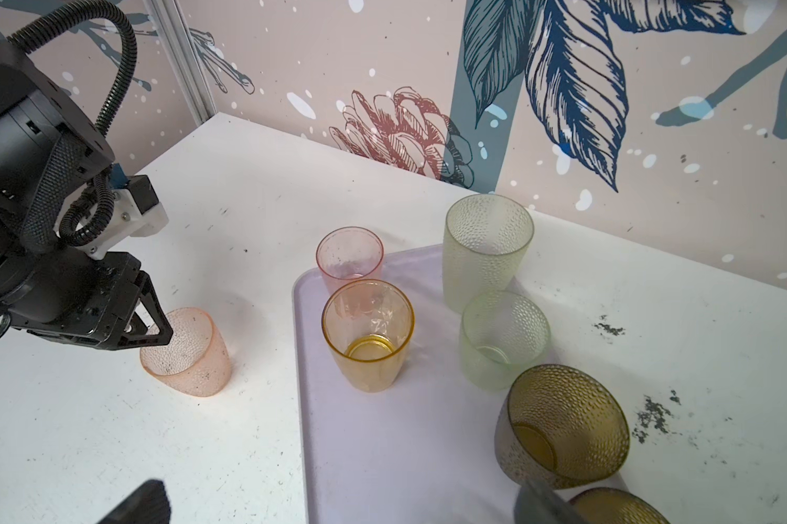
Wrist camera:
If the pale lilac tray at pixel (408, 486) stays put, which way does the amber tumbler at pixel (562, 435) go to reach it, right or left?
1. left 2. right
1

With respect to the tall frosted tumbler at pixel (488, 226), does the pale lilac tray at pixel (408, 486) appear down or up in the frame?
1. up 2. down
2

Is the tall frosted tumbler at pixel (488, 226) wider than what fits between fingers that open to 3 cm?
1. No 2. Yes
2

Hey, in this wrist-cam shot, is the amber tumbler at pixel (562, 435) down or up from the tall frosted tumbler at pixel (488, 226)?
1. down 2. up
1

